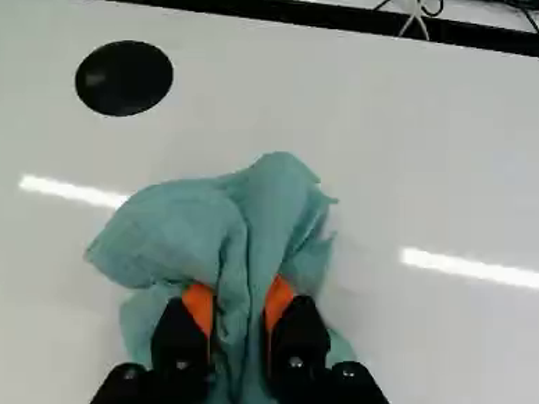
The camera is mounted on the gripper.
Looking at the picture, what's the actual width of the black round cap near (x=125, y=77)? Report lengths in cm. 8.7cm
